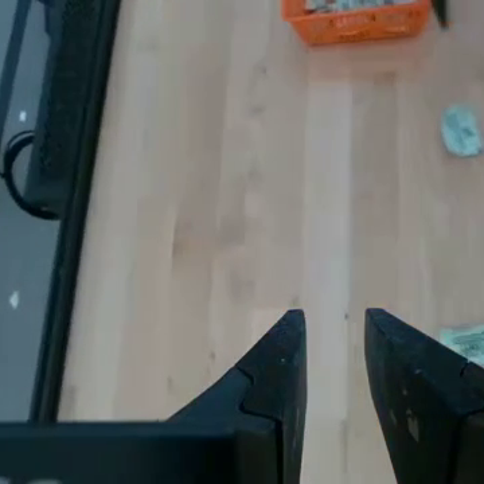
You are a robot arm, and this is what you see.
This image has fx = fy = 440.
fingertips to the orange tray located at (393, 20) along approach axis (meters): 0.391
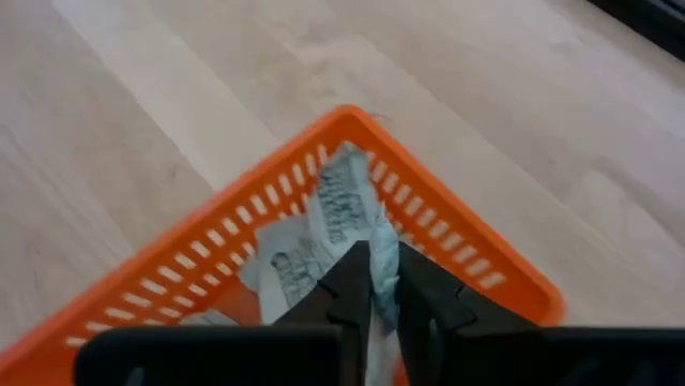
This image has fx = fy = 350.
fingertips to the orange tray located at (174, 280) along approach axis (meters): 0.017
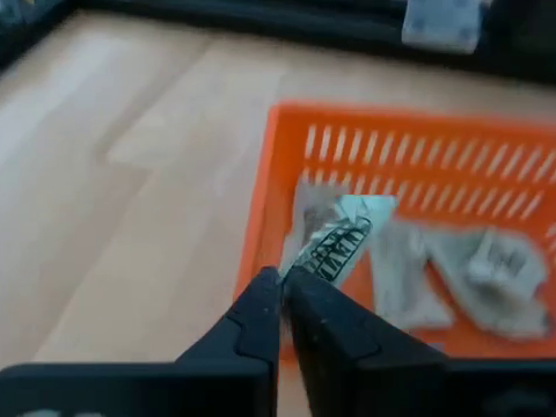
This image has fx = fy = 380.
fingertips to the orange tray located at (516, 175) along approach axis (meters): 0.066
